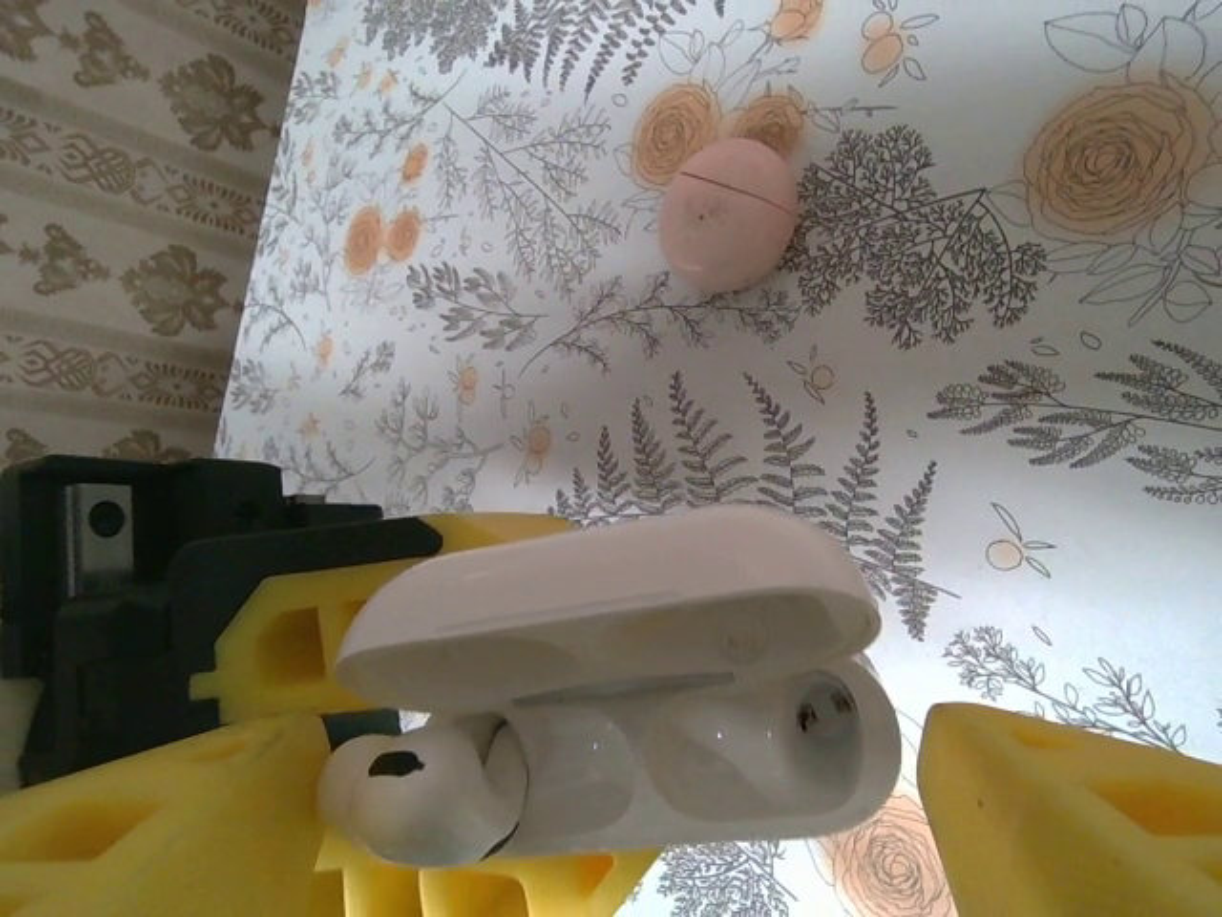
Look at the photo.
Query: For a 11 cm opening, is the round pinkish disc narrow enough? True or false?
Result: true
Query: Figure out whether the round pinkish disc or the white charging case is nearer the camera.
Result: the white charging case
